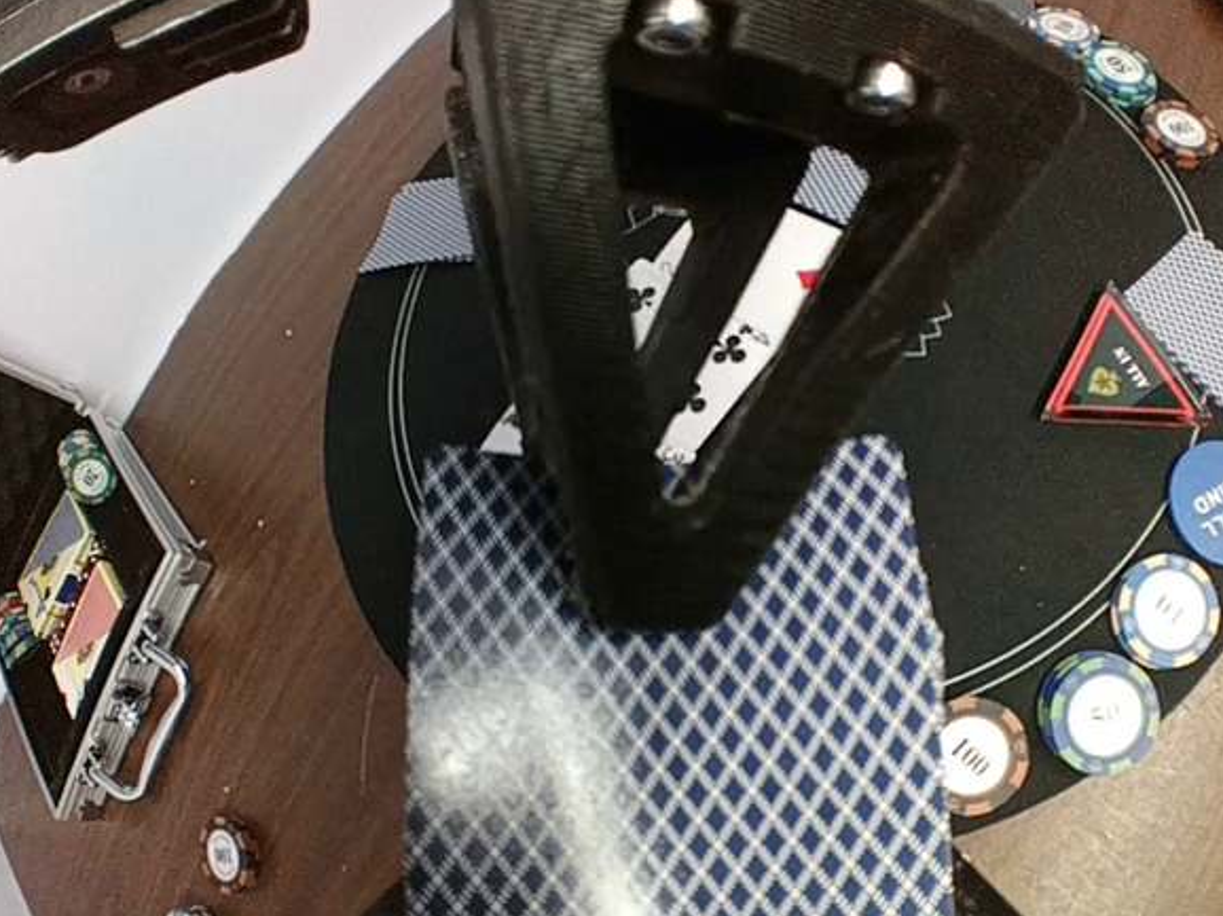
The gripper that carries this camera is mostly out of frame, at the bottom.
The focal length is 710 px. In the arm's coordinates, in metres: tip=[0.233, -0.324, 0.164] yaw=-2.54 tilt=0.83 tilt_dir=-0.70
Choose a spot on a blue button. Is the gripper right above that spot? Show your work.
Blue button: at (1221, 491)
Spot straight below the gripper: (690, 873)
Offset right in the picture ~ 0.163 m
Offset up in the picture ~ 0.098 m
Picture right, in the arm's axes = (cos(yaw), sin(yaw)) = (cos(-2.54), sin(-2.54)) = (-0.824, -0.566)
Picture up, in the arm's axes = (-sin(yaw), cos(yaw)) = (0.566, -0.824)
Move = offset right * picture right + offset up * picture up = 0.163 * (-0.824, -0.566) + 0.098 * (0.566, -0.824) = (-0.079, -0.173) m
New position = tip + move = (0.233, -0.324) + (-0.079, -0.173) = (0.154, -0.497) m
Length of the move = sqrt((-0.079)**2 + (-0.173)**2) = 0.190 m
Lined up (within 0.02 m)? 0.190 >= 0.02, so no
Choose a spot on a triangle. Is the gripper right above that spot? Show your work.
Triangle: at (1118, 381)
Spot straight below the gripper: (690, 873)
Offset right in the picture ~ 0.130 m
Offset up in the picture ~ 0.146 m
Picture right, in the arm's axes = (cos(yaw), sin(yaw)) = (cos(-2.54), sin(-2.54)) = (-0.824, -0.566)
Picture up, in the arm's axes = (-sin(yaw), cos(yaw)) = (0.566, -0.824)
Move = offset right * picture right + offset up * picture up = 0.130 * (-0.824, -0.566) + 0.146 * (0.566, -0.824) = (-0.024, -0.194) m
New position = tip + move = (0.233, -0.324) + (-0.024, -0.194) = (0.209, -0.518) m
Length of the move = sqrt((-0.024)**2 + (-0.194)**2) = 0.195 m
Lined up (within 0.02 m)? 0.195 >= 0.02, so no
